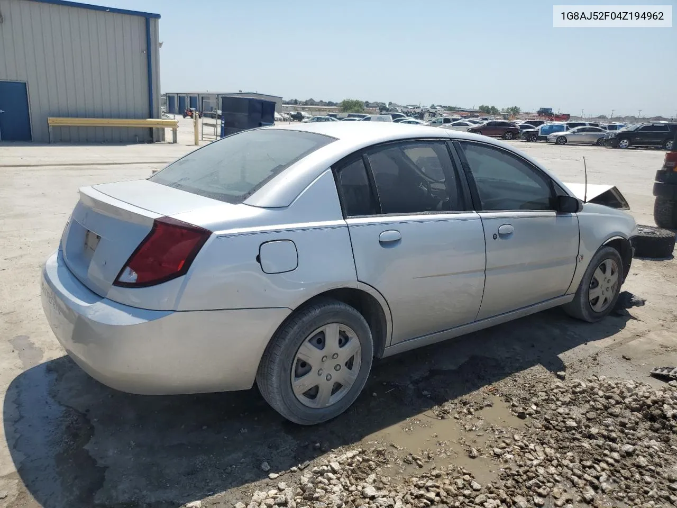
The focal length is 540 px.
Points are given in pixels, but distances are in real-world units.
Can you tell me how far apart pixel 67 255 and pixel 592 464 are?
3.11 metres

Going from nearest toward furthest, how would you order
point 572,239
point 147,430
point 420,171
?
point 147,430 < point 420,171 < point 572,239

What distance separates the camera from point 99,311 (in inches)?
102

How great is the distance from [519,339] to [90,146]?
1884 cm

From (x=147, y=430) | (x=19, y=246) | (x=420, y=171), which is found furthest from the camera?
(x=19, y=246)

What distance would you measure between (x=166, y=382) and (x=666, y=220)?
8819 millimetres

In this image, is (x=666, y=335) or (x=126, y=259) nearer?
(x=126, y=259)

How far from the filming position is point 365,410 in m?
3.28

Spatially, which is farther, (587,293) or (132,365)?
(587,293)

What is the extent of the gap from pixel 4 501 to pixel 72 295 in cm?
97

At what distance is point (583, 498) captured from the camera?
262 centimetres

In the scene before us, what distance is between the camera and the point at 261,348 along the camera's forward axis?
2758 mm

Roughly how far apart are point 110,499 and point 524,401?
2434 millimetres

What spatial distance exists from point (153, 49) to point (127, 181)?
20208 millimetres

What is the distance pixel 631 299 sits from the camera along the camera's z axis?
5383 millimetres

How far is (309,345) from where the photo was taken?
2902 millimetres

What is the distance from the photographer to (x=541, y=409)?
3.37 metres

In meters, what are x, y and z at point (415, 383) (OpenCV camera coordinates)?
(0.52, 0.87, 3.64)

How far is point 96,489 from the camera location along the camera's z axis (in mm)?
2527

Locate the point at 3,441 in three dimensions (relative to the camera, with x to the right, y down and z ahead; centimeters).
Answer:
(-174, 98, 284)

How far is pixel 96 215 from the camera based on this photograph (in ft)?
9.75

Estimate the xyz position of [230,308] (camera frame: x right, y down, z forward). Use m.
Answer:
(-0.52, 0.26, 2.60)
